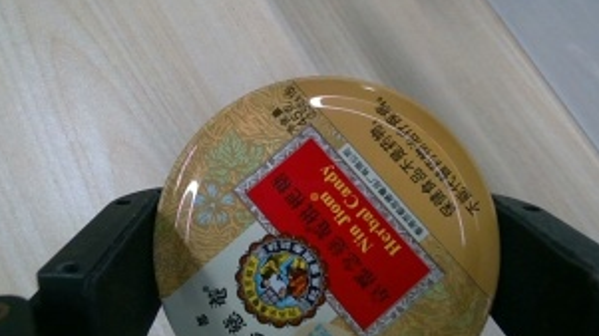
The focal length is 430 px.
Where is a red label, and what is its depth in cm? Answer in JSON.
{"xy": [307, 197], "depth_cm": 8.1}
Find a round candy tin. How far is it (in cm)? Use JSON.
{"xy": [327, 241], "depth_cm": 8.1}
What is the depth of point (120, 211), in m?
0.09
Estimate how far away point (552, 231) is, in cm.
7.7
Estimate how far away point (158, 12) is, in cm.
15.1
